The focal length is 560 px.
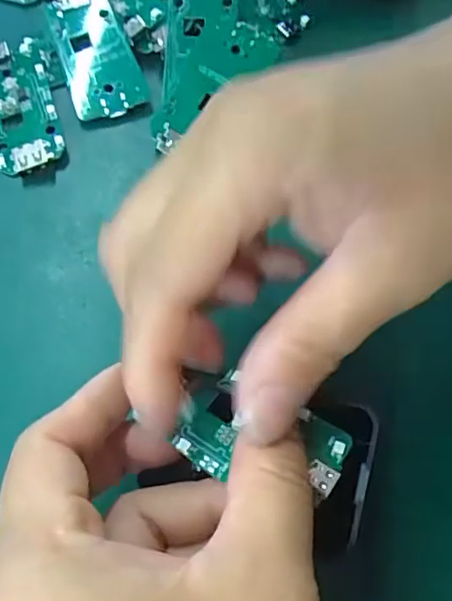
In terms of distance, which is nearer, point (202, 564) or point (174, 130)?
point (202, 564)

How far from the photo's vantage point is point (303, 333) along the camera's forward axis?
5.17 inches

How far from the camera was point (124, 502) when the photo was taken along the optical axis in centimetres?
15.0

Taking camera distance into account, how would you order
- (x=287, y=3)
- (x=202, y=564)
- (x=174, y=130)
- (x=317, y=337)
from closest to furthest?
1. (x=202, y=564)
2. (x=317, y=337)
3. (x=174, y=130)
4. (x=287, y=3)

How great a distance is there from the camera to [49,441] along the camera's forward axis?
0.132m

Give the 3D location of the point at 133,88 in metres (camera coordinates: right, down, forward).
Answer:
(-0.039, -0.089, 0.244)

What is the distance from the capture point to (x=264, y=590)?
0.336 feet

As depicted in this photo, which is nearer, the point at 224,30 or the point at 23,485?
the point at 23,485

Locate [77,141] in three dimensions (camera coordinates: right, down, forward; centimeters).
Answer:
(-6.2, -6.6, 23.8)

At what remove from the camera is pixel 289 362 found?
0.131 metres

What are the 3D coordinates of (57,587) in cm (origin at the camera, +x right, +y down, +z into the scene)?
(-3.1, 5.3, 9.8)

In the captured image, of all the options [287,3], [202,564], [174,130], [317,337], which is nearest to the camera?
[202,564]

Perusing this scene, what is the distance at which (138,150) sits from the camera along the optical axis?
0.238 metres

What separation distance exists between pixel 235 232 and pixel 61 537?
0.073m

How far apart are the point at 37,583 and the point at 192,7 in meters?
0.229

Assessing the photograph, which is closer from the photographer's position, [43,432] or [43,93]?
[43,432]

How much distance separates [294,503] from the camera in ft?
0.402

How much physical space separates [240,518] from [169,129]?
164mm

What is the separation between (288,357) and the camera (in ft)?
0.431

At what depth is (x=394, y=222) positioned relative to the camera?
4.79 inches

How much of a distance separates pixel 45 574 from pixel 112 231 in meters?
0.085

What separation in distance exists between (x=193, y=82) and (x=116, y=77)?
0.117ft

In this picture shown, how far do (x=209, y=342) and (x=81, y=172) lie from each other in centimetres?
11.3
